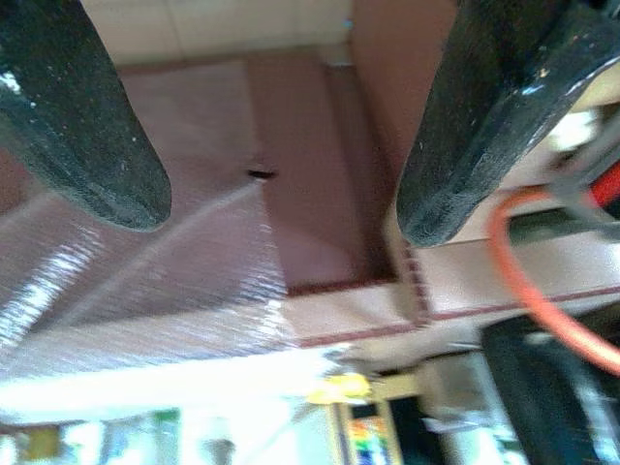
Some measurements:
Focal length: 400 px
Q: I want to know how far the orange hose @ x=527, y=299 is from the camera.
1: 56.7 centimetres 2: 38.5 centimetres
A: 2
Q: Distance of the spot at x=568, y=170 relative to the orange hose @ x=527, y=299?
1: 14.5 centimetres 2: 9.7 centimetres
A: 1
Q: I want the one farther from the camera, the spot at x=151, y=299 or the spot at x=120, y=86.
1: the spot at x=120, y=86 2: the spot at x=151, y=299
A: 2
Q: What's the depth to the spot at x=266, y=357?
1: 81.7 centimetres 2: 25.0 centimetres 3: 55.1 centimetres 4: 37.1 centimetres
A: 3
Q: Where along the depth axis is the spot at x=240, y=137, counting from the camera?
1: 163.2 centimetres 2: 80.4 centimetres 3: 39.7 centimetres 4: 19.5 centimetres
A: 2
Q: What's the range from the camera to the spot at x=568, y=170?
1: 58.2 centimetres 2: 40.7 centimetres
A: 2
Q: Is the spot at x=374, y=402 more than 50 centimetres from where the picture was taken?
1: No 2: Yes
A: 2
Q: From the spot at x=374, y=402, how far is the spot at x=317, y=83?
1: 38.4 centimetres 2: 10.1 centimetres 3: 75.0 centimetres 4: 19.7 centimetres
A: 3
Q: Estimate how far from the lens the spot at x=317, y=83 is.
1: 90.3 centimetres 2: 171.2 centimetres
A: 1
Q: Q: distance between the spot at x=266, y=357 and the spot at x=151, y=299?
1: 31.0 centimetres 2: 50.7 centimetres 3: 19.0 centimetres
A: 3
